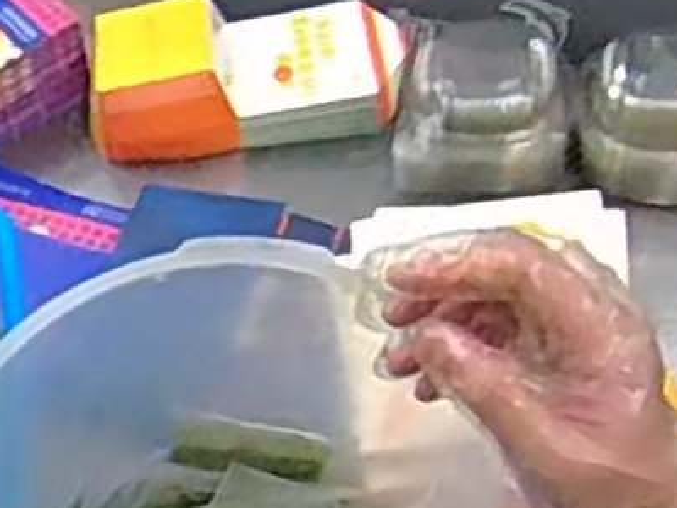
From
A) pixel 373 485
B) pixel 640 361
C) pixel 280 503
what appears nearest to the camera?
pixel 640 361

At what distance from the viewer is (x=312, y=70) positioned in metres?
1.02

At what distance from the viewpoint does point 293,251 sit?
2.145 ft

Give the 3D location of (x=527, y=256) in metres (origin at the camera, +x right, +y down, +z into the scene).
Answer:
(0.066, 0.001, 0.469)

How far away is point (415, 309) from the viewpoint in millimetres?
485

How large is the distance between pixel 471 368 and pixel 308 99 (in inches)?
22.39

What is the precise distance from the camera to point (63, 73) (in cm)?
99.0

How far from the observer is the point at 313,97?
3.294 ft

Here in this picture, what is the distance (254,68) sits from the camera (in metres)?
1.01

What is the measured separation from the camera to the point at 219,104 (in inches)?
38.50

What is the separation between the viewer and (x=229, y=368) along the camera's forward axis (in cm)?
82.2

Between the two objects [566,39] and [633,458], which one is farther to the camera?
[566,39]

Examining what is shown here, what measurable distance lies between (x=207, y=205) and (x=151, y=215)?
4.0 cm

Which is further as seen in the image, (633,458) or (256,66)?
(256,66)

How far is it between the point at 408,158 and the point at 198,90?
16.3cm

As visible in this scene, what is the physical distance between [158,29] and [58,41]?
0.252 ft

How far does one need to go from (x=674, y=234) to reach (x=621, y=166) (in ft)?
0.20

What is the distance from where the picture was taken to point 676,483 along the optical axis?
47.4cm

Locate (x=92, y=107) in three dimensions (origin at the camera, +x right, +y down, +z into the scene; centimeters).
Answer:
(-19.1, -11.4, 100.9)

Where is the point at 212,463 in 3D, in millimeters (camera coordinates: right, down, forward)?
(-71, 117, 745)

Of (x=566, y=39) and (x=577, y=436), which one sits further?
(x=566, y=39)

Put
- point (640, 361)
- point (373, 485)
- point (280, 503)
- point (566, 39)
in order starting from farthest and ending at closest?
point (566, 39), point (373, 485), point (280, 503), point (640, 361)

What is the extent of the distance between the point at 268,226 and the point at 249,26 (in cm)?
19.8
